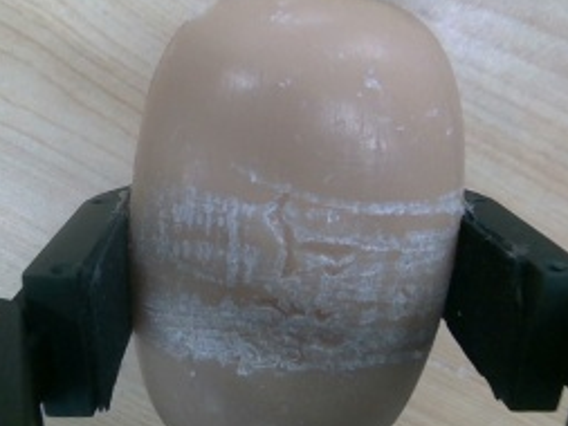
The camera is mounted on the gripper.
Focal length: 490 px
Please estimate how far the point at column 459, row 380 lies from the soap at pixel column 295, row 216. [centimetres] approximately 12.7 cm
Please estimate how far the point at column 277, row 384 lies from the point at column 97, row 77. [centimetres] approximately 9.6 cm
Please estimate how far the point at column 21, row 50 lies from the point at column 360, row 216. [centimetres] approximately 10.6 cm
